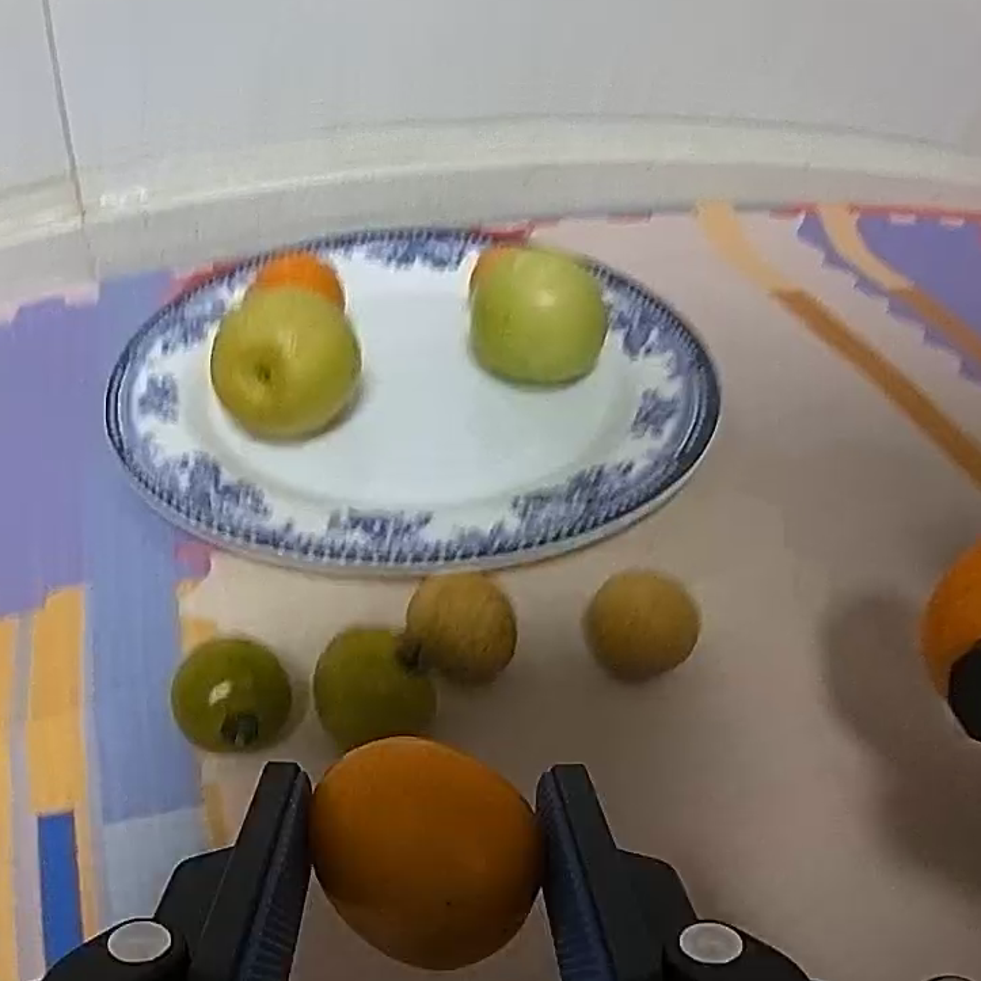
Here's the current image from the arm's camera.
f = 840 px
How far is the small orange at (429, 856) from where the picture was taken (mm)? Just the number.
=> 100
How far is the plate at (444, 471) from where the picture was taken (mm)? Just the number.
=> 260
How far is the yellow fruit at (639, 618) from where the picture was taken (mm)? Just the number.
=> 195
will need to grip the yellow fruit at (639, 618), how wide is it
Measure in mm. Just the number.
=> 28
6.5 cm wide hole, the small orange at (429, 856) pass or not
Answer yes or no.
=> Yes.
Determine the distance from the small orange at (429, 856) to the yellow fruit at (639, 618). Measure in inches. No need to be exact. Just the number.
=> 4
